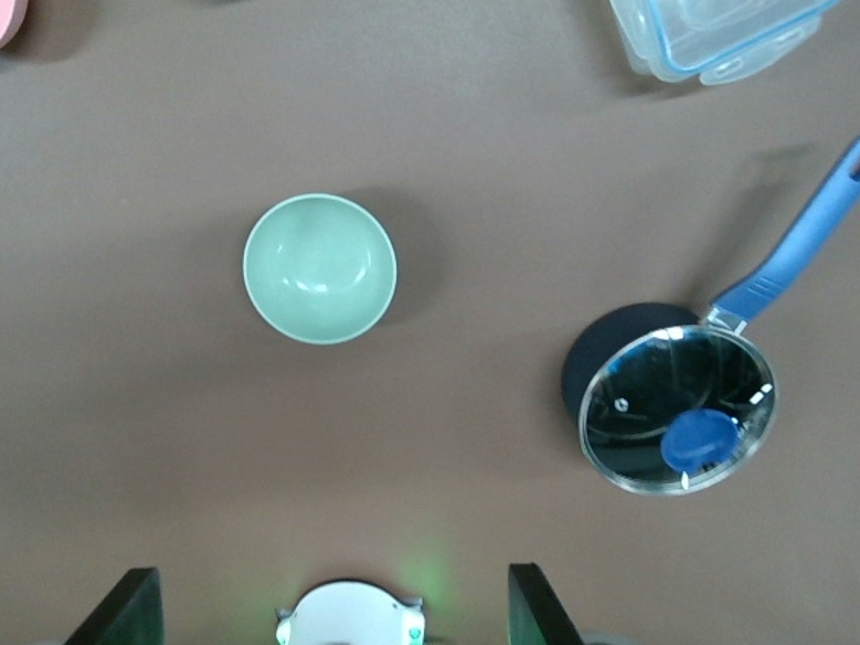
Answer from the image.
Tell me the distance between the camera and the green bowl. 56.2 cm
The green bowl — how wide is it in reality? 13.5 cm
